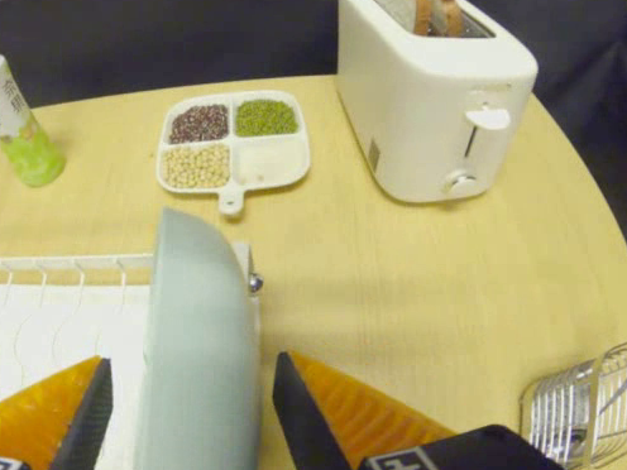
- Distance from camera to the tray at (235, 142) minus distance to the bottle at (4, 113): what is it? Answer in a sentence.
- Along the viewing axis, the tray at (235, 142) lies beyond the bottle at (4, 113) by 14.1 centimeters.
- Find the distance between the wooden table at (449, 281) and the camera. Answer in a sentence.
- The scene depth at the wooden table at (449, 281) is 36.1 centimeters.
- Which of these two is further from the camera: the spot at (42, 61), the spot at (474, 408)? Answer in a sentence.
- Checking the spot at (42, 61) against the spot at (474, 408), the farther from the camera turns out to be the spot at (42, 61).
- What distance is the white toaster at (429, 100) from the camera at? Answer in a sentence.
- The camera is separated from the white toaster at (429, 100) by 29.4 centimeters.
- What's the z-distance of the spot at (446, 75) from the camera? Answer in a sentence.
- In this image, the depth of the spot at (446, 75) is roughly 27.5 centimeters.
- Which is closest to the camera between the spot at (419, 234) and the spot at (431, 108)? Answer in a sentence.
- Depth-wise, of the spot at (419, 234) and the spot at (431, 108), the nearer is the spot at (431, 108).
